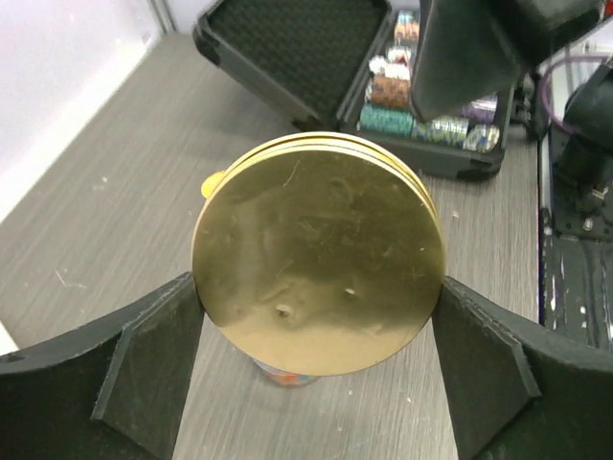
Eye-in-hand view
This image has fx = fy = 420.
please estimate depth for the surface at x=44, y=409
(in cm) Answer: 6.5 cm
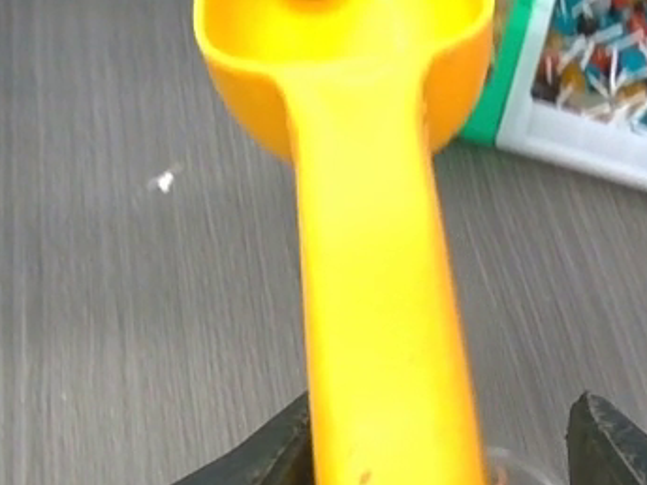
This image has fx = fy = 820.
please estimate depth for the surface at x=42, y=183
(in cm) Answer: 46.9 cm
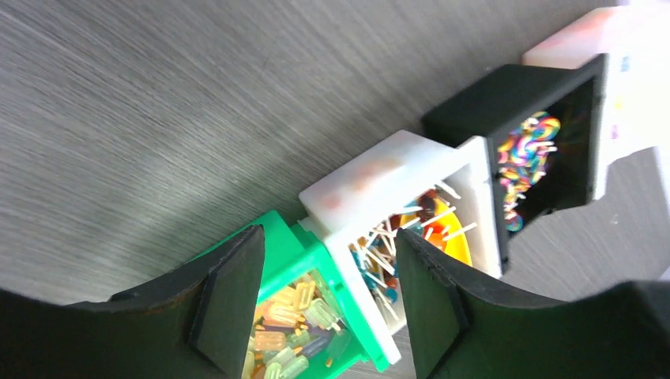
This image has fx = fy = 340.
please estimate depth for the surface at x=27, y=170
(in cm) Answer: 17.9 cm
